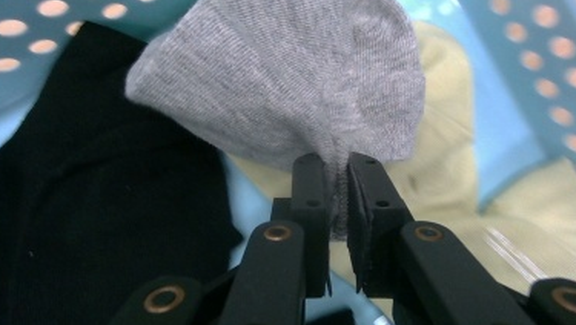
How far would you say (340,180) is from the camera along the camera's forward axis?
0.109 m

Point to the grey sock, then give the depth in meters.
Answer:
(284, 75), 0.100 meters

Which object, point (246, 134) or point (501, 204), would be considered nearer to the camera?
point (246, 134)

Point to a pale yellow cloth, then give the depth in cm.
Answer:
(453, 175), 16.1 cm

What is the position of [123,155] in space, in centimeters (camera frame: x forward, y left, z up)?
(13.6, 6.5, 0.3)

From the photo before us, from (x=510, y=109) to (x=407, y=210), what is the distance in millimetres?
133

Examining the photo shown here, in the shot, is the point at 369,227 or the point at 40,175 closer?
the point at 369,227

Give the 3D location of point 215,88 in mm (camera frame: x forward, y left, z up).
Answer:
(98, 21, 22)

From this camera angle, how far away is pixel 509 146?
16.9cm

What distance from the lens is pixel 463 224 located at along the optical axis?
150 millimetres

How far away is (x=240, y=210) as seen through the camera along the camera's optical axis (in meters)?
0.157

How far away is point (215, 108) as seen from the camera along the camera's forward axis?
10.2 cm

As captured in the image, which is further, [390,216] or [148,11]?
[148,11]

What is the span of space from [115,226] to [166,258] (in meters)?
0.024

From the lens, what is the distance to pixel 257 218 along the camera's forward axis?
157 mm

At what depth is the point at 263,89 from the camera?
0.098 meters

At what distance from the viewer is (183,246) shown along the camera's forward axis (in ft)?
0.477

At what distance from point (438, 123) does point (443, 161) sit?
2.2 centimetres

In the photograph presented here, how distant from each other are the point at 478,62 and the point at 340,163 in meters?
0.113

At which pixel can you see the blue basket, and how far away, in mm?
(561, 60), 137 mm

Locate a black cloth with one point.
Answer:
(92, 229)
